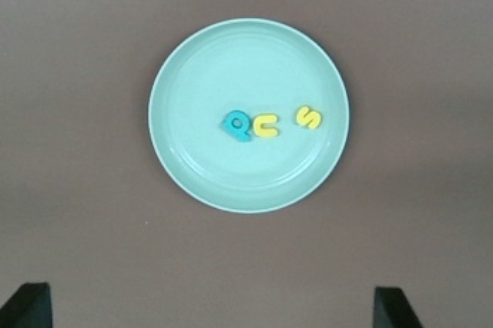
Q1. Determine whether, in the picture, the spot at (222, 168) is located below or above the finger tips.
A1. In the picture, the spot at (222, 168) is above the finger tips.

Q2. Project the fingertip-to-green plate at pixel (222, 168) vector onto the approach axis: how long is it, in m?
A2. That'd be 0.405 m.

